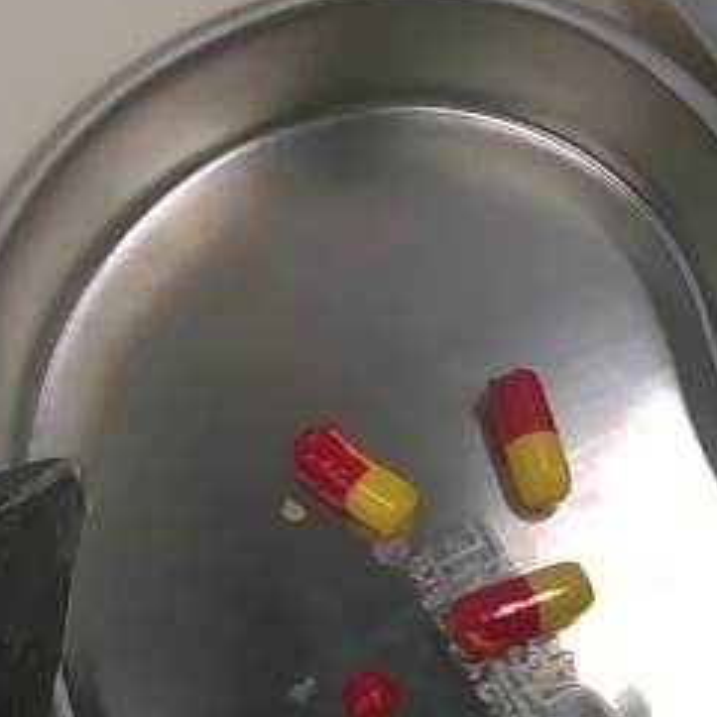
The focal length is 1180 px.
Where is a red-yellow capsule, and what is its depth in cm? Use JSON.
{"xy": [498, 617], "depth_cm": 14.1}
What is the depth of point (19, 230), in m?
0.146
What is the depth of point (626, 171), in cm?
16.8
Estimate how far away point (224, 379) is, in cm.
15.9
